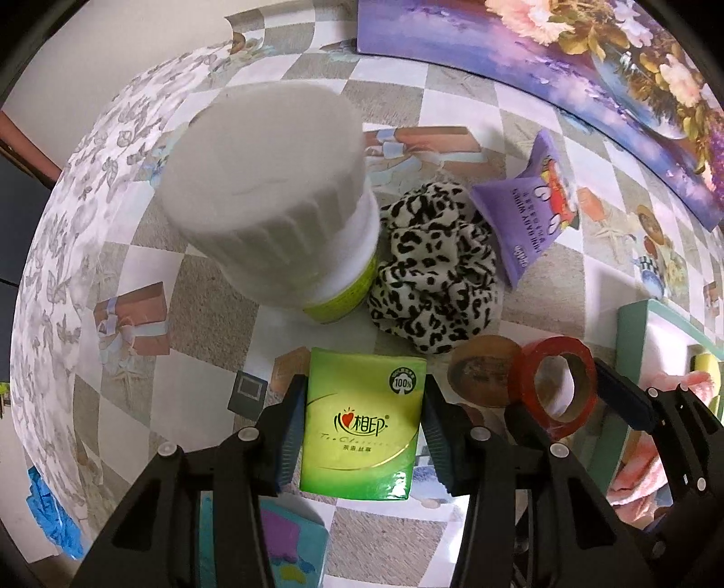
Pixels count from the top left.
Between the surface at (148, 154) and the table at (217, 290), the one closer to the camera is the table at (217, 290).
The table at (217, 290) and the green tissue pack at (360, 425) are 11.3 centimeters apart.
When the surface at (261, 471) and the surface at (299, 425) are compared by camera distance, the farther is the surface at (299, 425).
The z-distance from the camera to the green tissue pack at (360, 425) is 10.2 centimeters.
The real-world distance between the surface at (261, 471) and the surface at (140, 377) is approximately 14.3 centimeters.
Weighing the surface at (267, 197) against the surface at (130, 295) for camera distance, the nearer is the surface at (267, 197).
